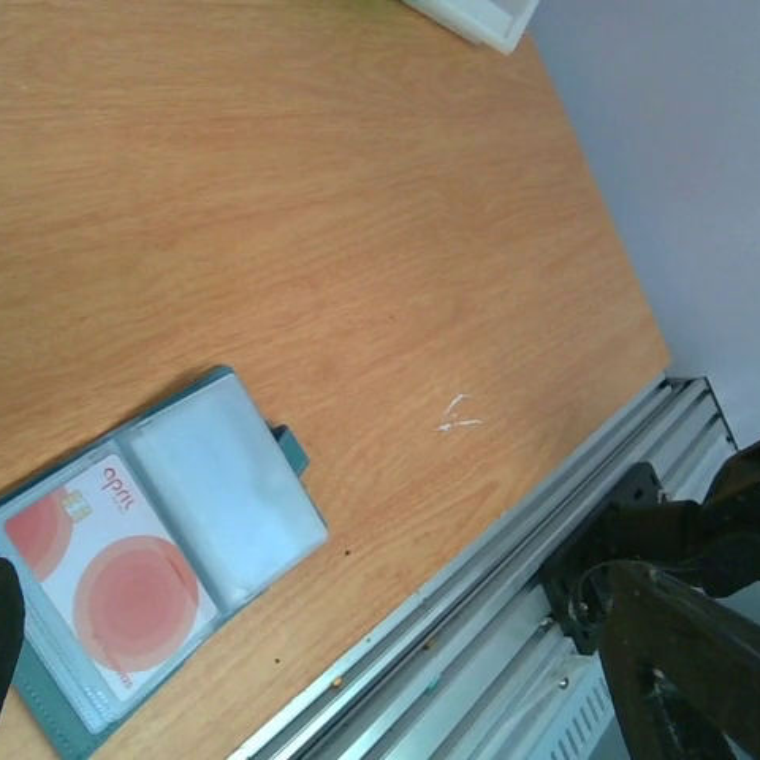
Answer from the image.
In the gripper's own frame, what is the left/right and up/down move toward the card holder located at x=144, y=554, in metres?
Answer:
Left: 0.071 metres, down: 0.112 metres.
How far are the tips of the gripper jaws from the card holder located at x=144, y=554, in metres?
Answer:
0.187 metres.
